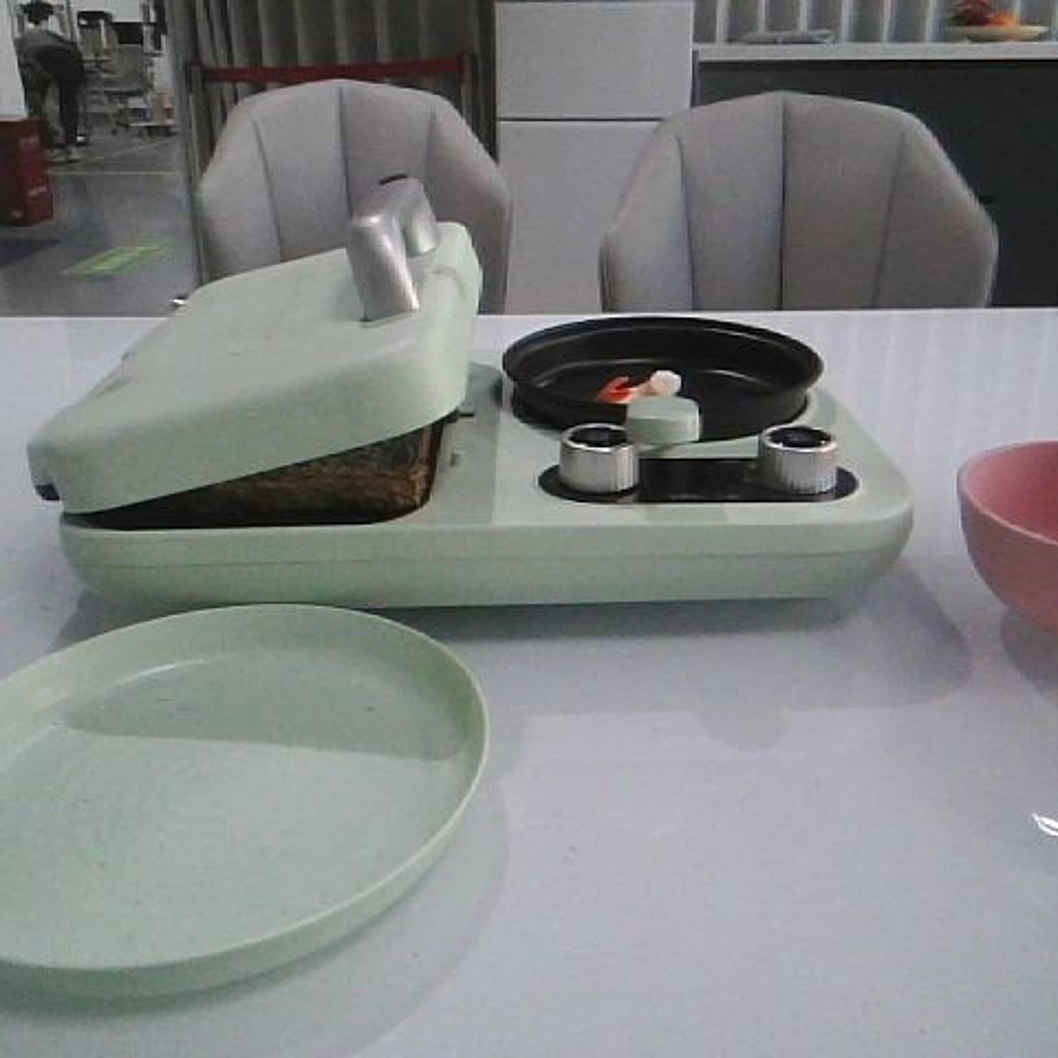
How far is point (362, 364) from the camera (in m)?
0.400
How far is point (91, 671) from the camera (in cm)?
41.0
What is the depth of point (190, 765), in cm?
37.0
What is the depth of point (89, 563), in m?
0.426
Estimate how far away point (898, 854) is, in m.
0.341
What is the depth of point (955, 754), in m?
0.388
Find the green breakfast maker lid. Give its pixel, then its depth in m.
(287, 371), 0.406 m
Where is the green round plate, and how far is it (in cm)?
(206, 799), 35.3 cm
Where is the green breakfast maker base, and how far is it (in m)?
(501, 527), 0.427 m
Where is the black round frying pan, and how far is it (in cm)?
(746, 380), 61.2 cm
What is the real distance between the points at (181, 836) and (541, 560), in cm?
16.5
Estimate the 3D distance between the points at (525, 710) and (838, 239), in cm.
113.1
